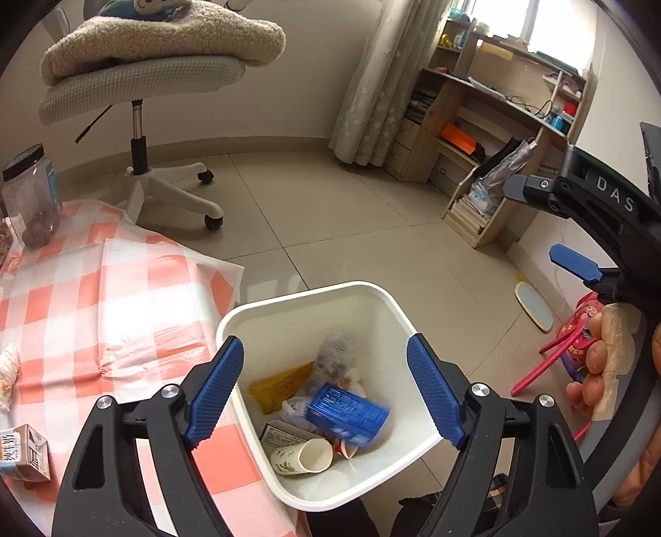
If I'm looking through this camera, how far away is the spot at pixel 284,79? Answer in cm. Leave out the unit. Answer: 99.7
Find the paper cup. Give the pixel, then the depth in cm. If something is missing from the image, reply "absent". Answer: 303,457, 31.4 centimeters
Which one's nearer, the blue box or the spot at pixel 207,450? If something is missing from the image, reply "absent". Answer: spot at pixel 207,450
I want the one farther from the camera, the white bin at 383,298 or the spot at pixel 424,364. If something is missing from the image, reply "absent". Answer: white bin at 383,298
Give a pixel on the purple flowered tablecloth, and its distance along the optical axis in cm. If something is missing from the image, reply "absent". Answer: absent
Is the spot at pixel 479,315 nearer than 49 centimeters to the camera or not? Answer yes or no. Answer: no
